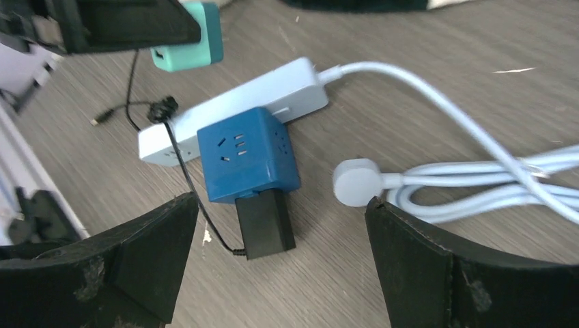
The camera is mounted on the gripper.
**Question:** Fingertips: closer than 5.7 cm to the pale power strip @ (288, 91)? Reply YES or NO.
**Answer:** NO.

**Question:** What distance is the teal plug @ (181, 57) from the camera at, in centimeters?
**Answer:** Approximately 19.5 cm.

**Question:** how far is the teal plug @ (181, 57) off the gripper centerline, left or right, in centimeters?
**Answer:** Left 6.6 cm.

